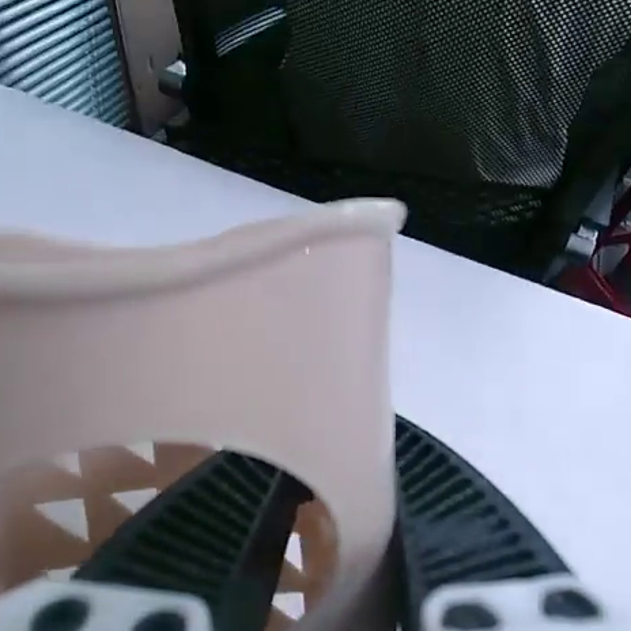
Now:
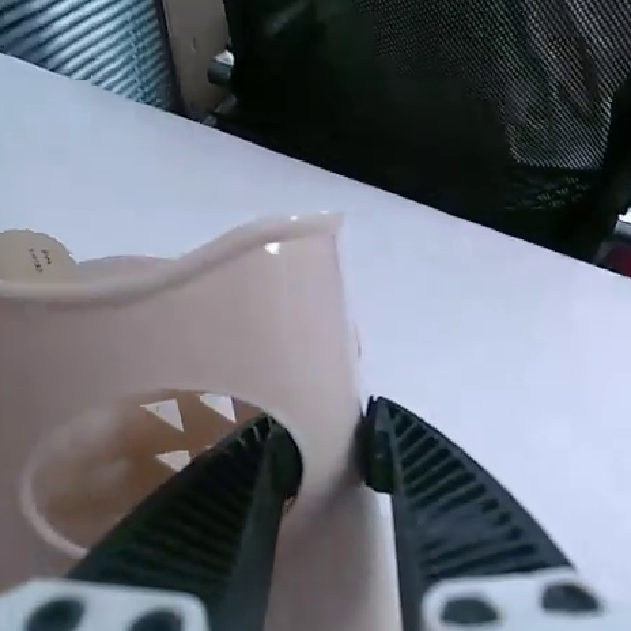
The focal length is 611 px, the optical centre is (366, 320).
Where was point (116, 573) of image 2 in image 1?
on the gripper
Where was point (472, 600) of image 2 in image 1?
on the gripper
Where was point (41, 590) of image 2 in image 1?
on the gripper
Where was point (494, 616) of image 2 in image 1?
on the gripper
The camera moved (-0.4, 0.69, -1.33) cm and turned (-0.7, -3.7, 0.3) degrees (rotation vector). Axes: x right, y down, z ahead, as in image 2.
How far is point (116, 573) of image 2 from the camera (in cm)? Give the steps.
Same point in image 1: it moves with the camera, so can't triangulate
Depth ≈ 8.1 cm
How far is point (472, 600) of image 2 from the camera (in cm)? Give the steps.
Same point in image 1: it moves with the camera, so can't triangulate
Depth ≈ 7.6 cm
